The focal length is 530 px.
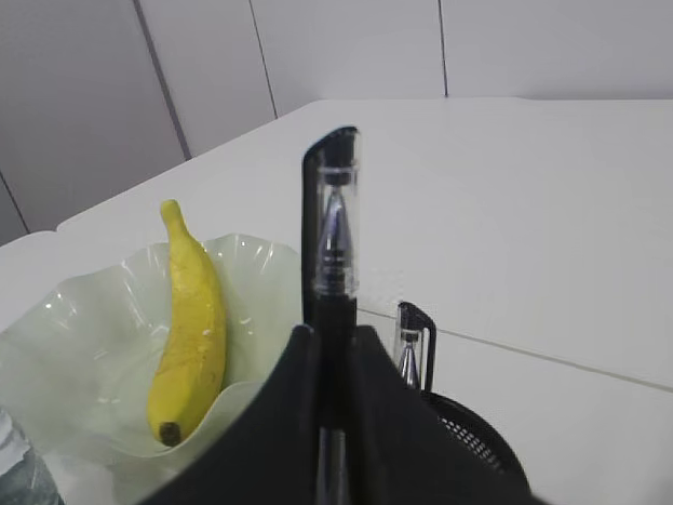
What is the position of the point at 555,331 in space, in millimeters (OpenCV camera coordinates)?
(144, 52, 354)

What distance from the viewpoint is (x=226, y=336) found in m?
0.406

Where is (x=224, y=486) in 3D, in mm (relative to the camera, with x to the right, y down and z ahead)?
(-13, 28, 65)

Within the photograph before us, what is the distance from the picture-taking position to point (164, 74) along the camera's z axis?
4.654ft

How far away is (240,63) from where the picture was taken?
1.238 m

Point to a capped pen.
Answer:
(331, 252)

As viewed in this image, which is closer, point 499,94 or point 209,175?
point 209,175

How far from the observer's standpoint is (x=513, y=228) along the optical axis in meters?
0.482

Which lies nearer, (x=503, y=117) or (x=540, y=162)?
(x=540, y=162)

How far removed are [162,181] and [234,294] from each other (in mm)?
440

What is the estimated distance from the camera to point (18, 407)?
328mm

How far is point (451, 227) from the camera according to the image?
1.656 ft

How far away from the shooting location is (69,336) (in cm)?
38.7

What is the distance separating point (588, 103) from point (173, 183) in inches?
24.15

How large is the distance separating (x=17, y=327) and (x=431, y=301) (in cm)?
29.4

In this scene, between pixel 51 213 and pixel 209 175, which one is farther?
pixel 51 213

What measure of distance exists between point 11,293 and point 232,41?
0.857 metres

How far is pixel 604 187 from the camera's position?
1.703 feet
